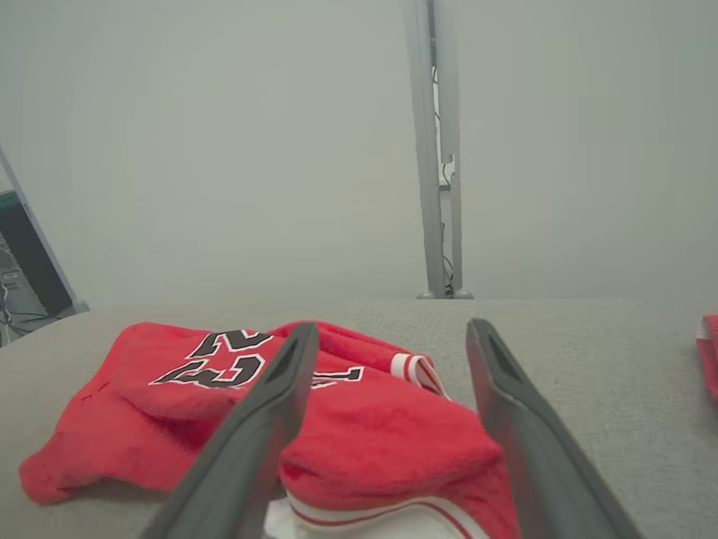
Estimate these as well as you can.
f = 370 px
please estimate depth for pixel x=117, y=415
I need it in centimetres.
About 26 centimetres.
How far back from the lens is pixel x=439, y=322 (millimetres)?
384 millimetres, roughly.
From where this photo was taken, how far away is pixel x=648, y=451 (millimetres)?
About 205 millimetres from the camera.
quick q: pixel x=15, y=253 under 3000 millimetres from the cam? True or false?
true
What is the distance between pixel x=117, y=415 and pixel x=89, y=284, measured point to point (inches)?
~35 inches
